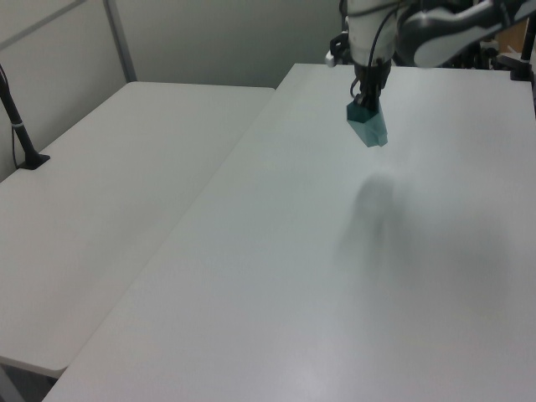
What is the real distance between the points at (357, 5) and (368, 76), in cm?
18.6
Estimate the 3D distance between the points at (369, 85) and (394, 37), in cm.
12.7
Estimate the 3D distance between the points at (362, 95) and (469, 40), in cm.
27.6
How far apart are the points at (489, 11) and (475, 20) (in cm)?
2.4
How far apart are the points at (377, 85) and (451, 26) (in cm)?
26.5
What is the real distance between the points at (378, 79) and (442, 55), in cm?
20.1
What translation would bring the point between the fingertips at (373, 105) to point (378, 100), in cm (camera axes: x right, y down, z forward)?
0.7, -0.7, -2.1
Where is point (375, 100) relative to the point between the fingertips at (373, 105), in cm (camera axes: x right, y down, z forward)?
-0.3, -0.3, -4.2
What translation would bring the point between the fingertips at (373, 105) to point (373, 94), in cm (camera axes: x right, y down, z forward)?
-1.3, -1.2, -6.6
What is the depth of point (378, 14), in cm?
88.6
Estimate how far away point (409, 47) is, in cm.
85.9
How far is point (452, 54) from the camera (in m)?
0.863
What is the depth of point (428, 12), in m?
0.846
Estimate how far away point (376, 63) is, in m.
0.993
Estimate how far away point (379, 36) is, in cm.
93.5
